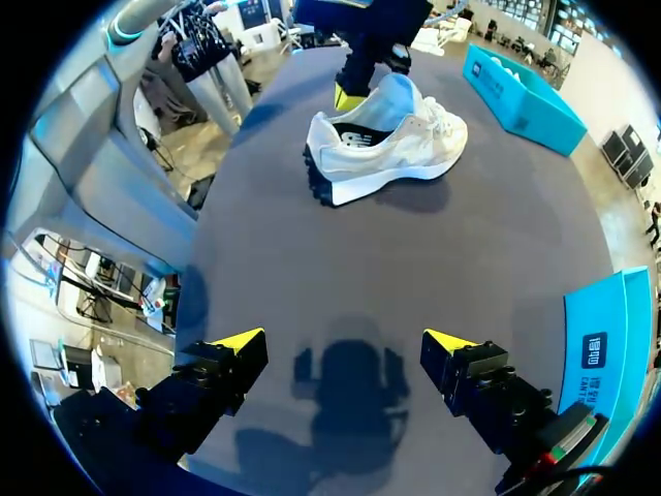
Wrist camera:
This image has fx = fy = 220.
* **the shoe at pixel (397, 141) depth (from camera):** 9 inches.
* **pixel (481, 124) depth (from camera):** 15 inches.
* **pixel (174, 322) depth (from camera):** 27 inches.
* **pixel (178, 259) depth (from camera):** 23 inches.
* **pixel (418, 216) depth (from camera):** 11 inches.
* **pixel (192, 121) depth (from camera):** 69 inches.
